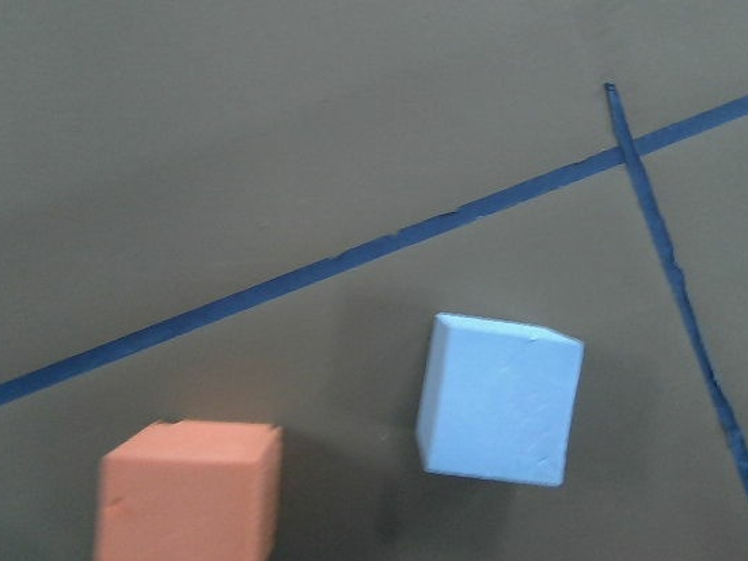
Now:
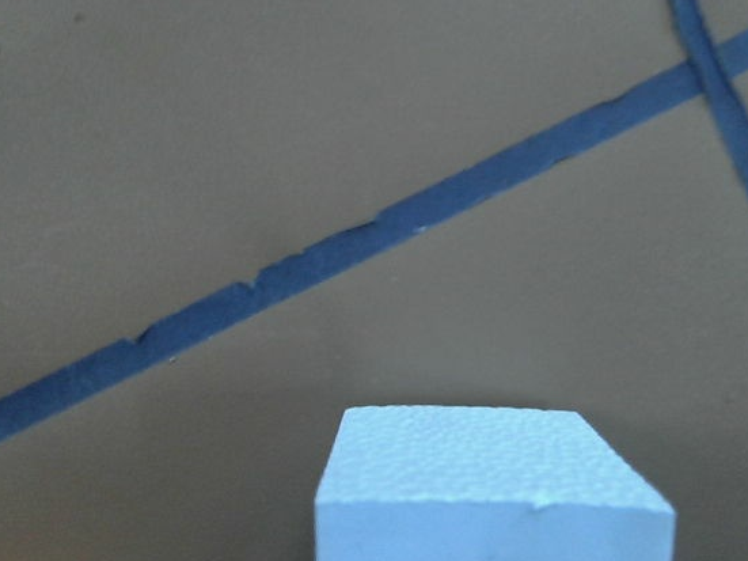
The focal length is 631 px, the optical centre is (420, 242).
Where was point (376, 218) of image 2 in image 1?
[458, 209]
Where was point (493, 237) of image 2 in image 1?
[514, 224]
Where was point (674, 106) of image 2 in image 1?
[610, 168]
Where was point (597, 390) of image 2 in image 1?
[560, 306]
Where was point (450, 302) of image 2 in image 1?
[490, 254]
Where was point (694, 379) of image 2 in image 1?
[609, 305]
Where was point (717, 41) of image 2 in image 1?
[634, 137]
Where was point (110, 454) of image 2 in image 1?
[318, 313]
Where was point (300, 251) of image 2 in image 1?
[419, 222]
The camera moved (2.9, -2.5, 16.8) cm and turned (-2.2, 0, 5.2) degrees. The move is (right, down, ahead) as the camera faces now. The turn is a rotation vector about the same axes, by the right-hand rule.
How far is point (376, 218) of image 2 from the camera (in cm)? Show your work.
In image 1: (458, 209)
Lens distortion: small
With the camera's turn undone = (458, 209) rotated by (2.2, 0, -5.2) degrees = (454, 181)
Shift in x = 454 − 376 = 78 px
Pixels from centre = 454 − 420 = 34 px
Depth = (focal length × move right − pixels from centre × move ahead) ÷ shift = (631 × 2.9 − 34 × 16.8) ÷ 78 = (1829.9 − 571.2) ÷ 78 = 1258.7 ÷ 78 = 16.1 cm
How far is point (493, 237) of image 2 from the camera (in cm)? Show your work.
In image 1: (514, 224)
Lens distortion: small
With the camera's turn undone = (514, 224) rotated by (2.2, 0, -5.2) degrees = (511, 191)
Shift in y = 191 − 237 = -46 px
Pixels from centre = 191 − 242 = -51 px
Depth = (focal length × move down − pixels from centre × move ahead) ÷ shift = (631 × (-2.5) − (-51) × 16.8) ÷ (-46) = (-1577.5 − (-856.8)) ÷ (-46) = -720.7 ÷ (-46) = 15.7 cm
